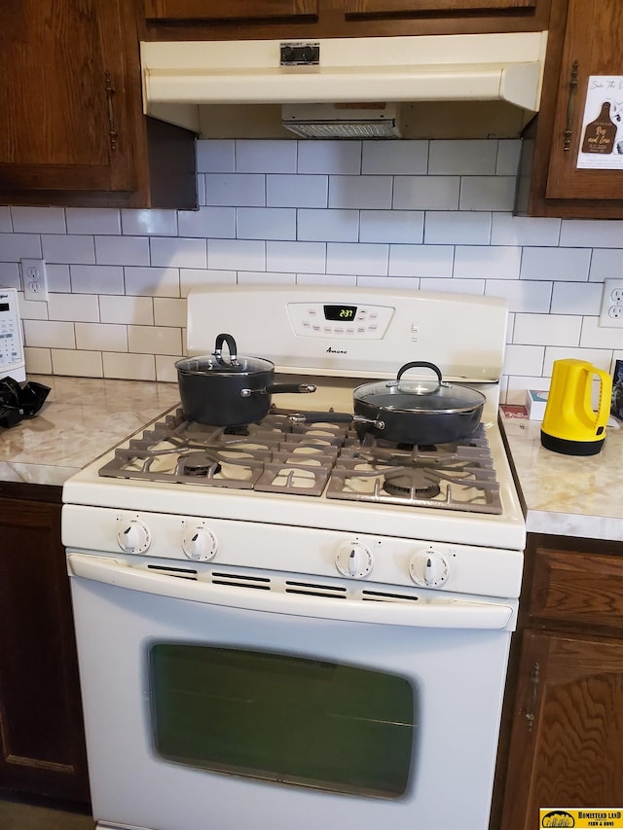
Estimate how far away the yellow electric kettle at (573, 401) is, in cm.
128.9
